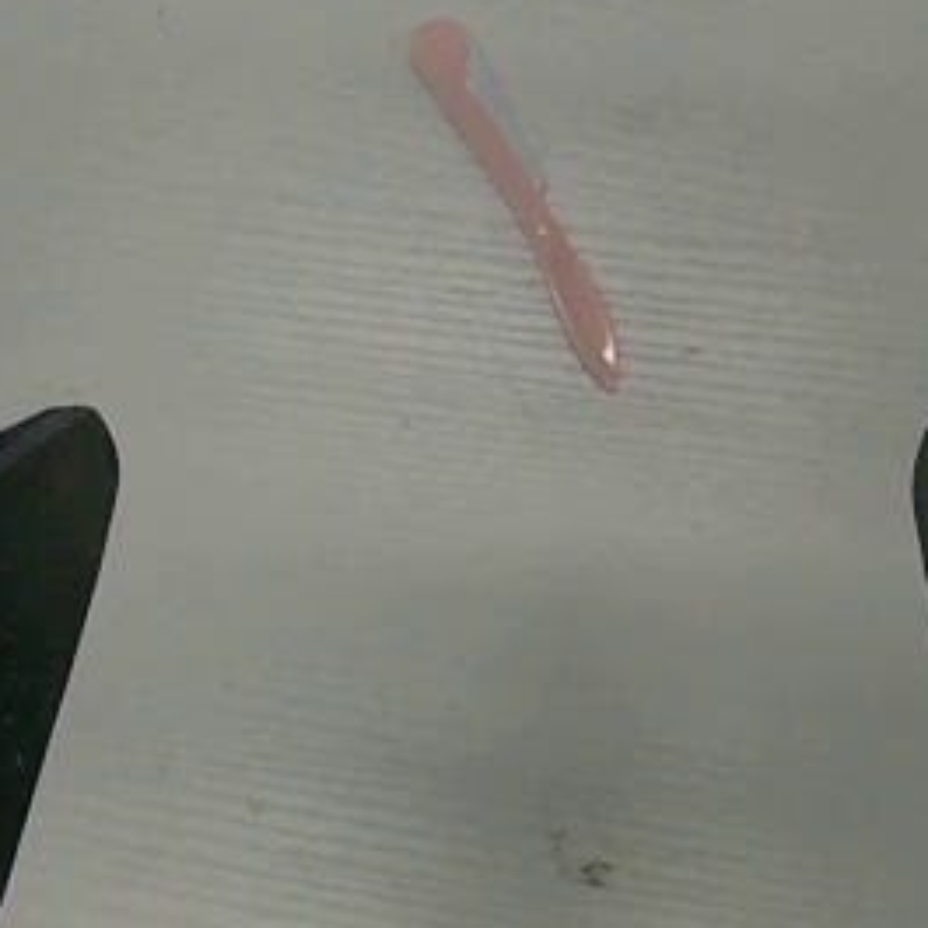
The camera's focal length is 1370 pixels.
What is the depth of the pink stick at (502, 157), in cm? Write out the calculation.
True span: about 10.3 cm
Opposite edges: (428, 26), (622, 371)
Span in pixels = sqrt((622 - 428)^2 + (371 - 26)^2) = 396 px
Distance from the camera = focal length * true span / span in pixels = 1370 * 10.3 / 396 = 35.6 cm
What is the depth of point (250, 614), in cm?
33.9
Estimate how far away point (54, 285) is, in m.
0.35
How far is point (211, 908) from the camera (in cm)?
33.0
